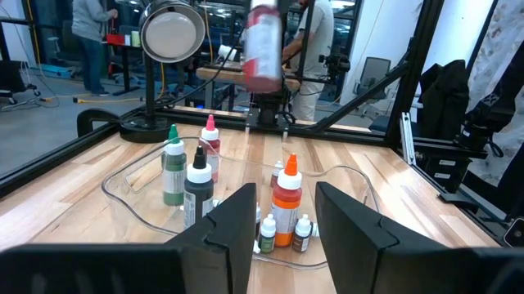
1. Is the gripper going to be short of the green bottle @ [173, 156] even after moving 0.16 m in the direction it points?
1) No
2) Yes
2) Yes
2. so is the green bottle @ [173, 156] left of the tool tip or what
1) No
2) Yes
2) Yes
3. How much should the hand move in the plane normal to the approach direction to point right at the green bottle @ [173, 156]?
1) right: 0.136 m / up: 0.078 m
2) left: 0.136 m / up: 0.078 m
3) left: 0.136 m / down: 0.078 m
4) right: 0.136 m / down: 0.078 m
3) left: 0.136 m / down: 0.078 m
